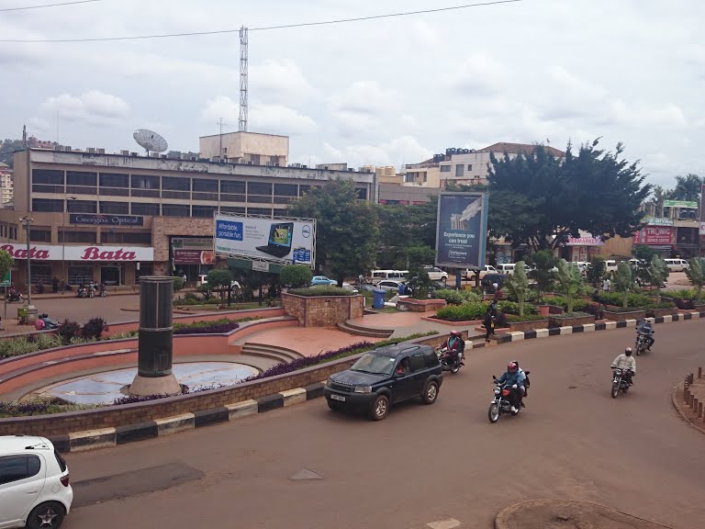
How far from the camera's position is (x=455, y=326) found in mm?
25720

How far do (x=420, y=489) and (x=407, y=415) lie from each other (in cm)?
460

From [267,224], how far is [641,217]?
110ft

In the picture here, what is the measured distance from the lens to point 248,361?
22.9 m

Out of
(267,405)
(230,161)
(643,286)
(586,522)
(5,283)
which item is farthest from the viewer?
(230,161)

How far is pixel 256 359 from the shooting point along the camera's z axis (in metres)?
23.1

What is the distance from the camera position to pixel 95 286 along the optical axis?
156 feet

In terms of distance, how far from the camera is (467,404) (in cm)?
1573

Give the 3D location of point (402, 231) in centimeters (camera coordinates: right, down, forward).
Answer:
(399, -260, 5414)

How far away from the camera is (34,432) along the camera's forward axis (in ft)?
39.1

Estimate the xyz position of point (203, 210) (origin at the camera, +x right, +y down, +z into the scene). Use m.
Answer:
(-12.50, -4.50, 57.19)

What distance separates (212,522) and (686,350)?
67.4ft

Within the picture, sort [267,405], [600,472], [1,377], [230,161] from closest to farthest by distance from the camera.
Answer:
[600,472] → [267,405] → [1,377] → [230,161]

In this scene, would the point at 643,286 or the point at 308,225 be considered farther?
the point at 643,286

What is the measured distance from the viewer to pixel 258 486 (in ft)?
33.6

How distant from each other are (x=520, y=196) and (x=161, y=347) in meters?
41.6

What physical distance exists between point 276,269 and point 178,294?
12.1 m

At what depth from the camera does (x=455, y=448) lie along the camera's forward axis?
1241 centimetres

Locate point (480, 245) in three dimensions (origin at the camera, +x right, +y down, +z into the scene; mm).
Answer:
(6670, -981, 35327)

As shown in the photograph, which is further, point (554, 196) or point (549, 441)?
point (554, 196)

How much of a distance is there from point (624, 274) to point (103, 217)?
123ft

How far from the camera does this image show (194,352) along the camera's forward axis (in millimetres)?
23741

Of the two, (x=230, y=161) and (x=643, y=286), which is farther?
(x=230, y=161)
